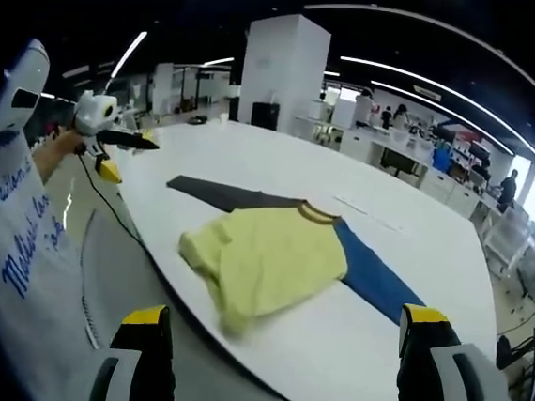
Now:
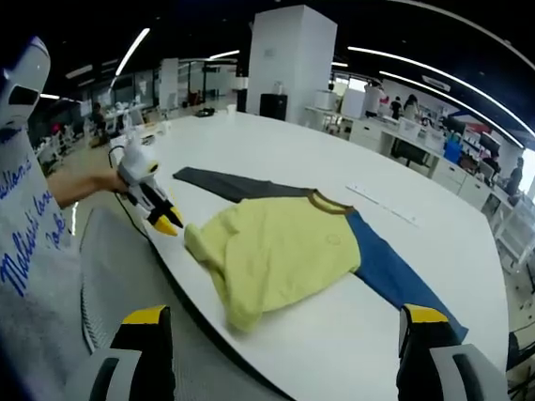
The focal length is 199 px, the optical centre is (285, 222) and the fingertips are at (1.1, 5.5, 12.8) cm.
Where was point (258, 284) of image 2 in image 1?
[251, 289]
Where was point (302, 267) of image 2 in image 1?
[292, 274]
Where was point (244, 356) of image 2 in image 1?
[237, 357]
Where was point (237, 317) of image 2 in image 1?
[232, 321]
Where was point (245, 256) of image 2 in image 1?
[238, 264]
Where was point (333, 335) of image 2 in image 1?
[323, 338]
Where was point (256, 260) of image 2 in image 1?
[249, 267]
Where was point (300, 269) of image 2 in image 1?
[291, 276]
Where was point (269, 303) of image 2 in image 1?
[262, 308]
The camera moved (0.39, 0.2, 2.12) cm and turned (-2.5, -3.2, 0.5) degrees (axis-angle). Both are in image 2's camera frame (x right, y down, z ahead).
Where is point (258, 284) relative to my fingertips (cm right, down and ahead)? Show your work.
Same point in image 1: (251, 289)
Lens distortion: small
Corrected for the turn = (251, 289) rotated by (2.5, 3.2, -0.5) degrees = (263, 279)
Shift in x = 263 - 258 = 5 px, too small to triangulate
Estimated depth ≈ 30.2 cm
Right of the camera ≈ -4.4 cm
Down from the camera ≈ 9.7 cm
From the fingertips = (right, down, depth) - fingertips = (-4.4, 9.7, 30.2) - (1.1, 5.5, 12.8) = (-5.5, 4.2, 17.4) cm
Between the fingers? no
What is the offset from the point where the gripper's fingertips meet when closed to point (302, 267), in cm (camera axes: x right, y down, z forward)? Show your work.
Same point in image 1: (292, 274)
Lens distortion: small
Corrected for the turn = (292, 274) rotated by (2.5, 3.2, -0.5) degrees = (303, 265)
Shift in y = 265 - 267 = -2 px, too small to triangulate
Estimated depth ≈ 35.7 cm
Right of the camera = (x - centre x) × depth / focal length = (302 - 285) × 35.7 / 199 = 3.0 cm
Down from the camera = (y - centre y) × depth / focal length = (267 - 222) × 35.7 / 199 = 8.1 cm
From the fingertips = (right, down, depth) - fingertips = (3.0, 8.1, 35.7) - (1.1, 5.5, 12.8) = (1.9, 2.6, 22.9) cm
Between the fingers? no
